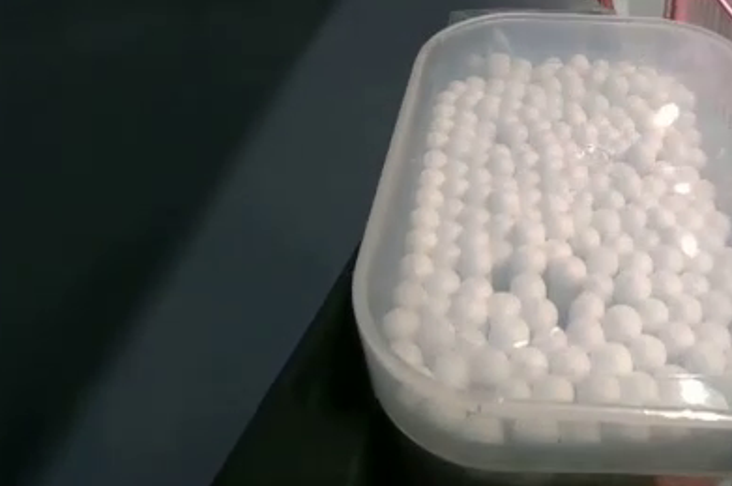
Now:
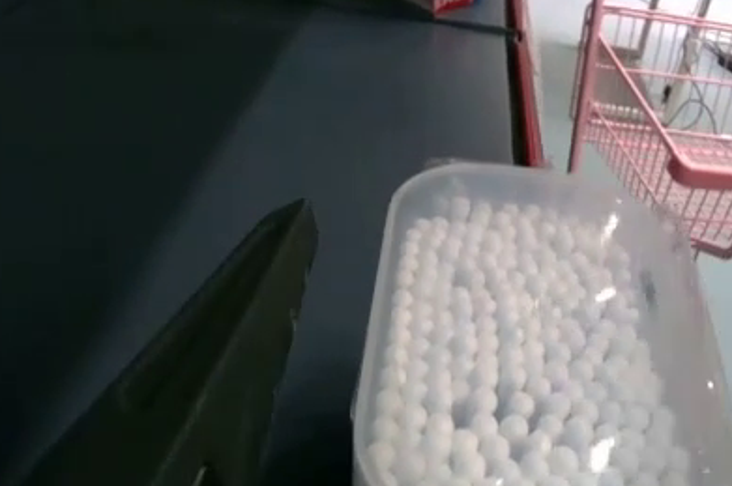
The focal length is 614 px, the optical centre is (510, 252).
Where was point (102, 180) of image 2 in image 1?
[179, 111]
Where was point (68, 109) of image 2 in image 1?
[149, 52]
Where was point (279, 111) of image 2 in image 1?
[347, 36]
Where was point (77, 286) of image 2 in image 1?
[157, 206]
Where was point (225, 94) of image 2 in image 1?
[294, 25]
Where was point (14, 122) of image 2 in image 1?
[101, 67]
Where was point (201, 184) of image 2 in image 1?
[271, 108]
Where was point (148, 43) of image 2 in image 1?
out of view
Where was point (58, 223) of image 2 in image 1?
[140, 151]
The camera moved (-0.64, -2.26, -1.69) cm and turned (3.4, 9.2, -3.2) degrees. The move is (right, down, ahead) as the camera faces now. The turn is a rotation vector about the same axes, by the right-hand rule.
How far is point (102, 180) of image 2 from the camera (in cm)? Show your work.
Match in image 1: (179, 111)
Lens distortion: small
With the camera's turn undone = (179, 111) rotated by (-3.4, -9.2, 3.2) degrees = (53, 113)
Disparity in y = 113 − 180 = -67 px
Pixels from centre = 113 − 252 = -139 px
Depth = (focal length × move down − pixels from centre × move ahead) / disparity = (614 × (-2.26) − (-139) × (-1.69)) / (-67) = (-1387.64 − 234.91) / (-67) = -1622.55 / (-67) = 24.2 cm
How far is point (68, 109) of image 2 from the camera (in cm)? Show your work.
Match in image 1: (149, 52)
Lens distortion: small
With the camera's turn undone = (149, 52) rotated by (-3.4, -9.2, 3.2) degrees = (23, 47)
Disparity in y = 47 − 109 = -62 px
Pixels from centre = 47 − 252 = -205 px
Depth = (focal length × move down − pixels from centre × move ahead) / disparity = (614 × (-2.26) − (-205) × (-1.69)) / (-62) = (-1387.64 − 346.45) / (-62) = -1734.09 / (-62) = 28.0 cm
